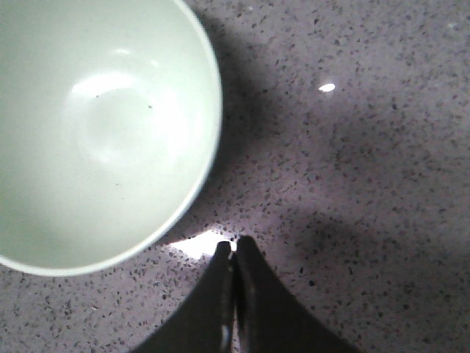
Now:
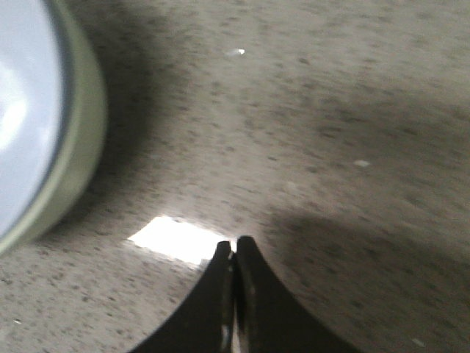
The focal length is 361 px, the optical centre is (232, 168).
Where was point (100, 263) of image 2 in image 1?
[182, 265]
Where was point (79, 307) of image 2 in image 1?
[158, 304]
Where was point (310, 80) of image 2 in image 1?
[400, 123]
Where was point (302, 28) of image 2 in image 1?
[398, 74]
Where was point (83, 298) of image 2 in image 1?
[163, 296]
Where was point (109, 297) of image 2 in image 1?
hidden
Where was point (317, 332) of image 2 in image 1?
on the gripper
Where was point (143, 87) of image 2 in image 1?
[239, 107]
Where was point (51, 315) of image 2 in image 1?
[130, 307]
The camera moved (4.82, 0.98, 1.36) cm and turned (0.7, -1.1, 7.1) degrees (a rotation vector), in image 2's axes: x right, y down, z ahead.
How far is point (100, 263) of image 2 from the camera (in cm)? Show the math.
In image 1: (182, 265)
Lens distortion: small
With the camera's turn undone = (182, 265) rotated by (-0.7, 1.1, -7.1) degrees = (202, 275)
Disparity in x = 202 - 100 = 102 px
Pixels from centre = 202 - 232 = -30 px
Depth = (focal length * move right - pixels from centre * move ahead) / disparity = (361 * 4.82 - (-30) * 1.36) / 102 = (1740.02 - (-40.8)) / 102 = 1780.82 / 102 = 17.5 cm
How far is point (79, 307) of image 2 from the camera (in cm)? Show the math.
In image 1: (158, 304)
Lens distortion: small
With the camera's turn undone = (158, 304) rotated by (-0.7, 1.1, -7.1) degrees = (182, 316)
Disparity in x = 182 - 79 = 103 px
Pixels from centre = 182 - 232 = -50 px
Depth = (focal length * move right - pixels from centre * move ahead) / disparity = (361 * 4.82 - (-50) * 1.36) / 103 = (1740.02 - (-68)) / 103 = 1808.02 / 103 = 17.6 cm
